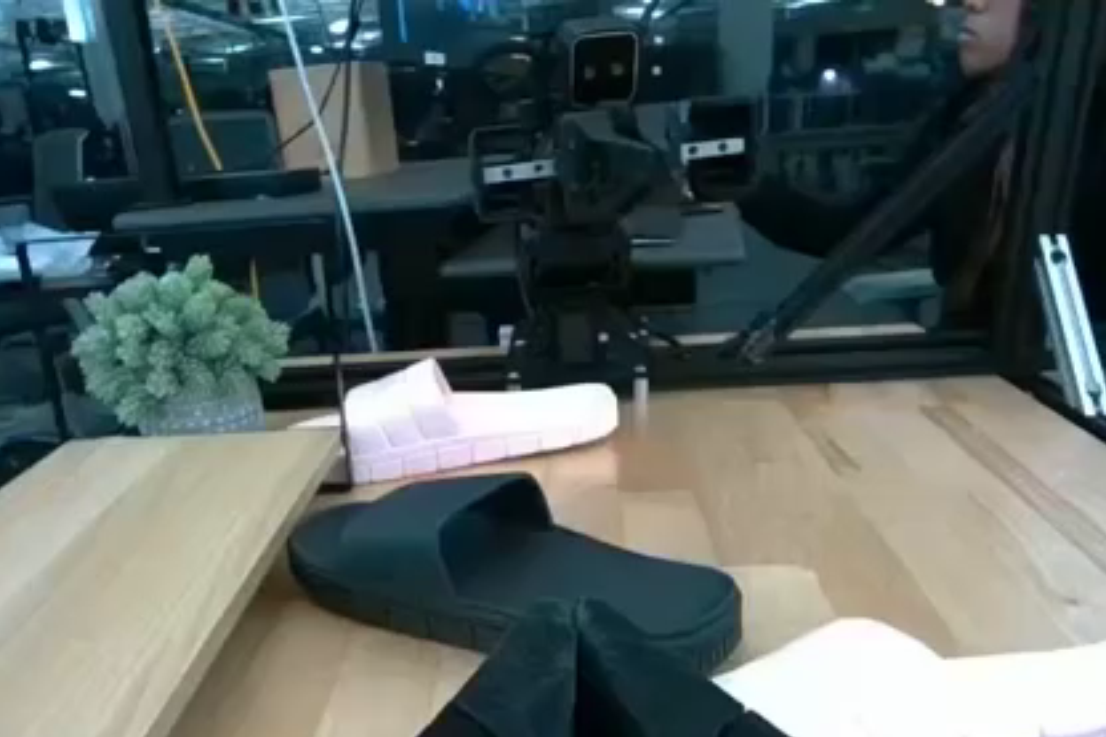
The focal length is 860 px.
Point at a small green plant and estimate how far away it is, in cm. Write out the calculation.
Position in the image: (187, 336)
Edges: (82, 369), (261, 308)
Size in pixels = sqrt((261 - 82)^2 + (369 - 308)^2) = 189 px
Physical size: about 13.5 cm
Depth = focal length * physical size / size in pixels = 860 * 13.5 / 189 = 61.4 cm
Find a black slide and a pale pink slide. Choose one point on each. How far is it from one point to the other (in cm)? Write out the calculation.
Black slide: at (434, 560), depth: about 39.9 cm
Pale pink slide: at (429, 429), depth: about 61.0 cm
Difference in the image plane: about 7.6 cm
Depth difference = 61.0 - 39.9 = 21.1 cm
Distance = sqrt(difference in the image plane^2 + depth difference^2) = sqrt(7.6^2 + 21.1^2) = 22.4 cm
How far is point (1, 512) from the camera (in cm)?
49.6
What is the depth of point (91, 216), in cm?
212.3
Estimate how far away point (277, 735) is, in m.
0.366
